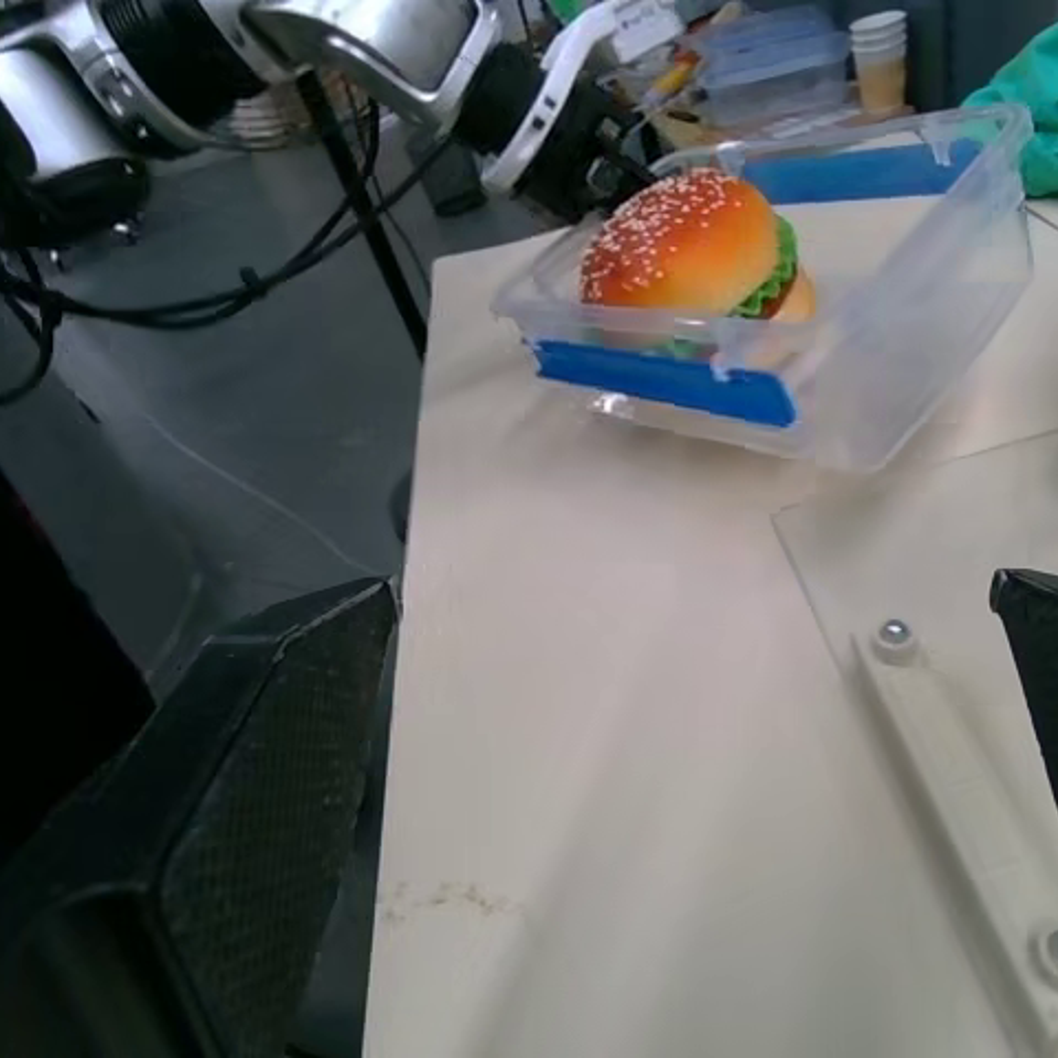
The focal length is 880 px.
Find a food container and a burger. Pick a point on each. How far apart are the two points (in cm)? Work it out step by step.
Food container: pixel (765, 395), depth ~ 30.9 cm
Burger: pixel (697, 243), depth ~ 34.4 cm
Difference across the image ~ 6.9 cm
Depth difference = 34.4 - 30.9 = 3.5 cm
Distance = sqrt(difference across the image**2 + depth difference**2) = sqrt(6.9**2 + 3.5**2) = 7.7 cm
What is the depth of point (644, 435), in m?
0.43
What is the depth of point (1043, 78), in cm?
56.3
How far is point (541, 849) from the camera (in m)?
0.26
